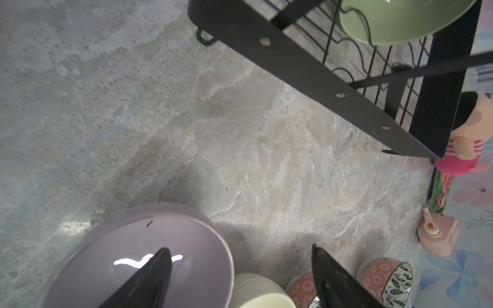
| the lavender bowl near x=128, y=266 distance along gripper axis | 4 cm |
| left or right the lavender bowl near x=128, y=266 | left |
